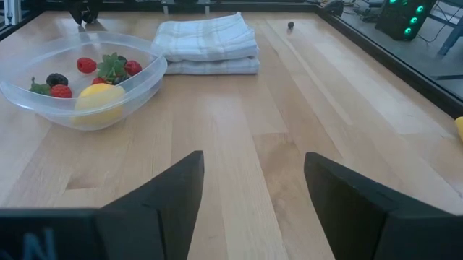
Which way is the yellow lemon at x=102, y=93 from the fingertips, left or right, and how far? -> 0.144 m to the left.
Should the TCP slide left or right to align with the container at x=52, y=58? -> Left.
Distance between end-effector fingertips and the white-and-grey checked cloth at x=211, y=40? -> 0.316 m.
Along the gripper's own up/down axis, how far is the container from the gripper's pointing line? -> 0.034 m up.
